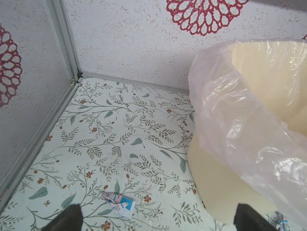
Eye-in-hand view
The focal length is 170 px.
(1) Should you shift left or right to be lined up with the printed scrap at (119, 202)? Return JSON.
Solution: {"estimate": "left"}
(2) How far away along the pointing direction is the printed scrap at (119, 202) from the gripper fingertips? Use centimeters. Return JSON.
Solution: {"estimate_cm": 16.9}
